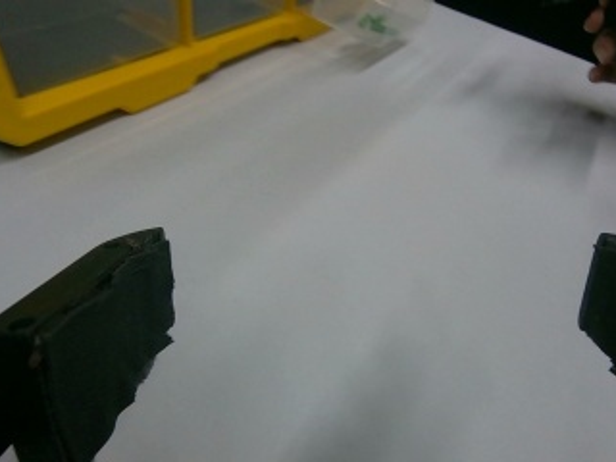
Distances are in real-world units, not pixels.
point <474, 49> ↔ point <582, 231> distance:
29cm
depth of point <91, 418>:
7cm
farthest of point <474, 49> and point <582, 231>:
point <474, 49>
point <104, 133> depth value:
25cm
